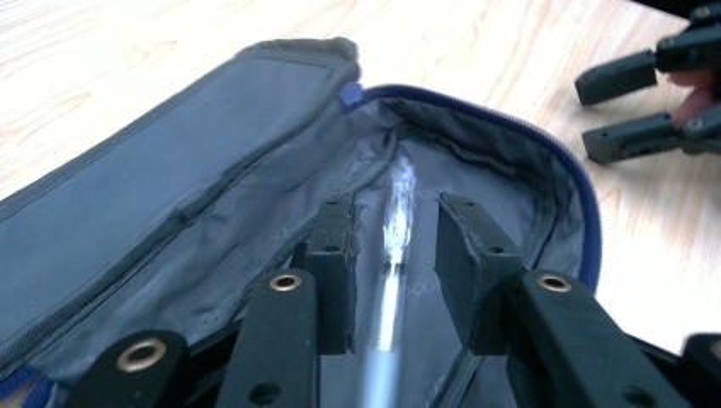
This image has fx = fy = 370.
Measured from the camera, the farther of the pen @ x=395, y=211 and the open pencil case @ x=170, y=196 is the pen.
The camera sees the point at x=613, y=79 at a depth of 218 millimeters.
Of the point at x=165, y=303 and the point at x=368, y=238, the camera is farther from the point at x=368, y=238.
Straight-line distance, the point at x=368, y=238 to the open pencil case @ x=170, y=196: 84 millimeters.
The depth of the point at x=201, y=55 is 249 millimeters.
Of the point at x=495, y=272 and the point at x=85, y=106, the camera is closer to the point at x=495, y=272.
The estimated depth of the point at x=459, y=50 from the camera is 269 millimeters.
